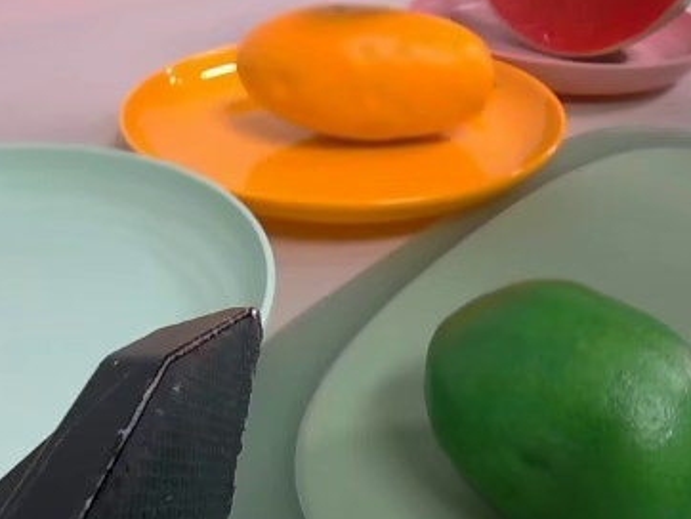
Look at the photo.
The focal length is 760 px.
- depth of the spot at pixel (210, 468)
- 8.5 cm
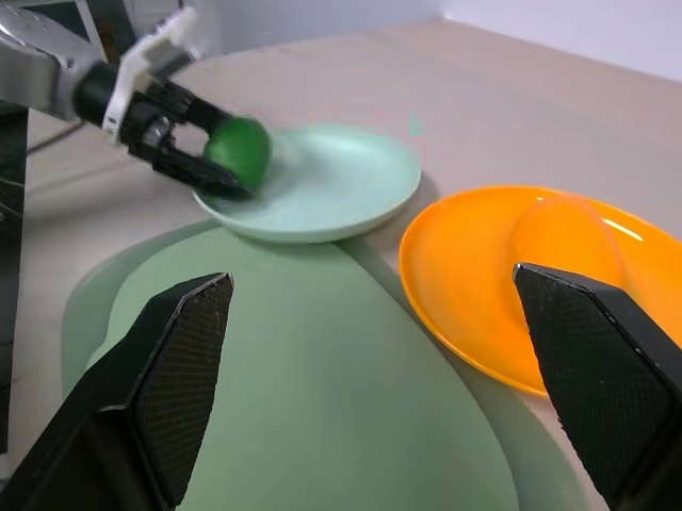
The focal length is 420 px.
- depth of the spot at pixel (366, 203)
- 34.9 cm
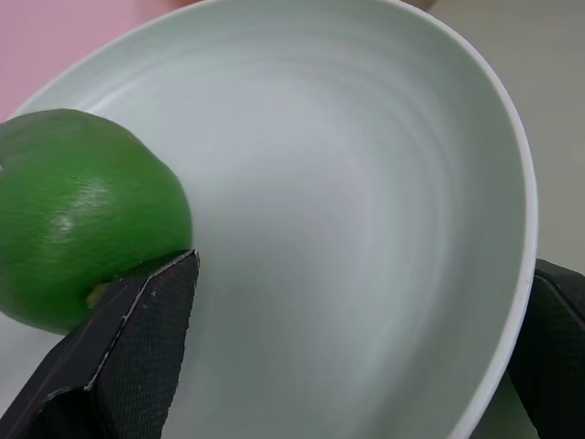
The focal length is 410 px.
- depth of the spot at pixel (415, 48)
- 12.4 cm
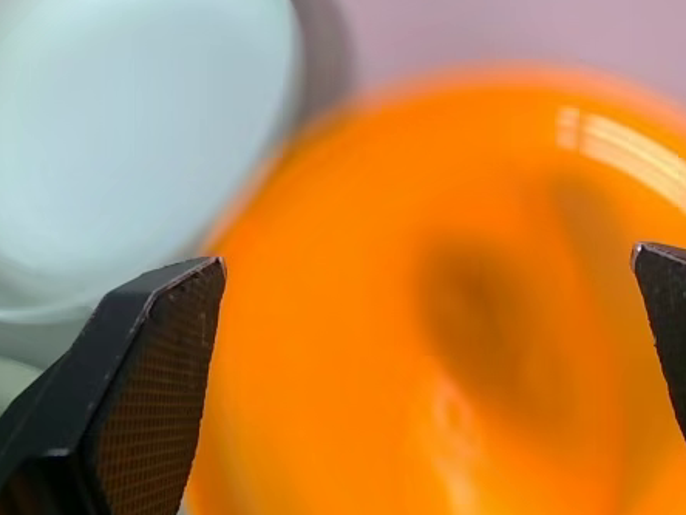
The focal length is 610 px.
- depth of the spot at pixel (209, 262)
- 9.8 cm
